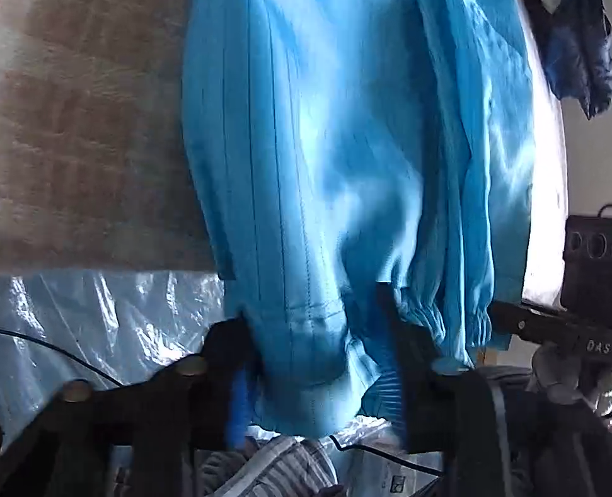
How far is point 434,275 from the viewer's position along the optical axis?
158 millimetres

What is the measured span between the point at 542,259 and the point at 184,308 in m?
0.488

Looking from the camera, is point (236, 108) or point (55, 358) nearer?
point (236, 108)

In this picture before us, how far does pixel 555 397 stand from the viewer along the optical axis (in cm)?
6.8

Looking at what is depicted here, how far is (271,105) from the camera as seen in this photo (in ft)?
0.283

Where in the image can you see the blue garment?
(353, 99)

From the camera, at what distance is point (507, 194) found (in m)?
0.207

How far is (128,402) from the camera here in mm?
68

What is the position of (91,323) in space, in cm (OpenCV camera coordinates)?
(-20.9, 7.9, 33.7)

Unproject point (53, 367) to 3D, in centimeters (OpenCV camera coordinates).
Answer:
(-24.6, 12.5, 31.3)

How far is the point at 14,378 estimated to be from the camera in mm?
289

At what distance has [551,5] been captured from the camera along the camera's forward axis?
0.406 meters

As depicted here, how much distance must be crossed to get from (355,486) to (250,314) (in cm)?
84.9

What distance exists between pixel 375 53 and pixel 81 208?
0.124m

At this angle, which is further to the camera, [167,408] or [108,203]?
[108,203]

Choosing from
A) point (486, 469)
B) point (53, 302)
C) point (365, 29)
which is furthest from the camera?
point (53, 302)

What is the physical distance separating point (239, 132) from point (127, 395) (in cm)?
6.4

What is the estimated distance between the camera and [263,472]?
38.0 centimetres
